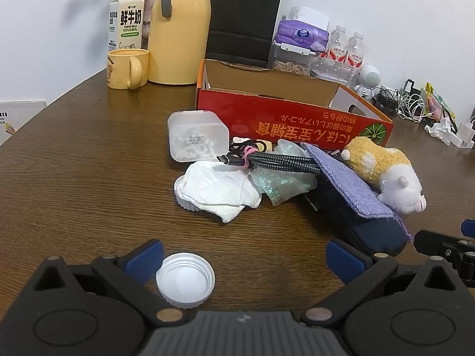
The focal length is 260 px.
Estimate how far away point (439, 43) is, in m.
0.68
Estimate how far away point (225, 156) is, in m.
0.26
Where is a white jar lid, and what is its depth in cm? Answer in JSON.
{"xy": [185, 278], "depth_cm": 16.5}
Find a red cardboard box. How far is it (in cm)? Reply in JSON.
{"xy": [259, 103], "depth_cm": 33.0}
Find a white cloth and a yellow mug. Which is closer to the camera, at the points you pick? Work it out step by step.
White cloth: at (221, 189), depth ≈ 23.4 cm
Yellow mug: at (126, 64), depth ≈ 44.2 cm
Comparison: 23.4 < 44.2
Closer to the camera: white cloth
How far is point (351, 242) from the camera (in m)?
0.22
